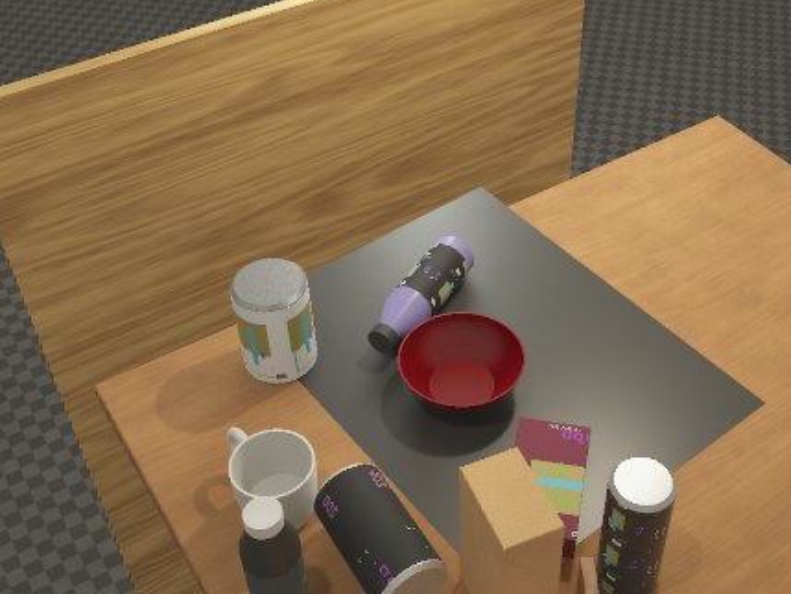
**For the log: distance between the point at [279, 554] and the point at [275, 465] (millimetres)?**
171

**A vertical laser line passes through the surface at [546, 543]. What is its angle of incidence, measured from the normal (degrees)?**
89

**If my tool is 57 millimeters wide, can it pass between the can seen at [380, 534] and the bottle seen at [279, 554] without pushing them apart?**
no

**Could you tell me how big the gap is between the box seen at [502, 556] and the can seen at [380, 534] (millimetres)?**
16

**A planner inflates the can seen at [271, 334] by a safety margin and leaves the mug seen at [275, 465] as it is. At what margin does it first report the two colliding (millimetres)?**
91

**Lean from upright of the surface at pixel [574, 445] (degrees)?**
90

